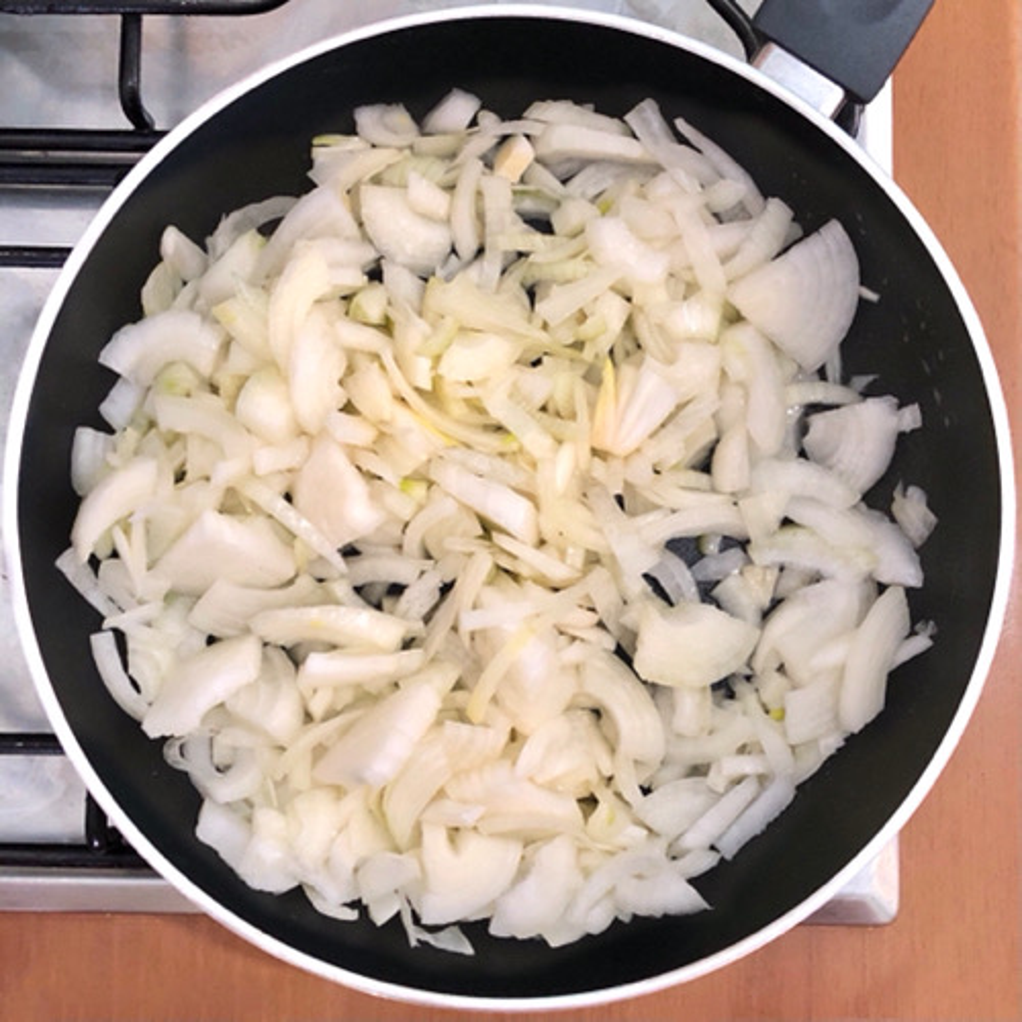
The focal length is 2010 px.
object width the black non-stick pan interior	10 inches
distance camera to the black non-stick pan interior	22 inches
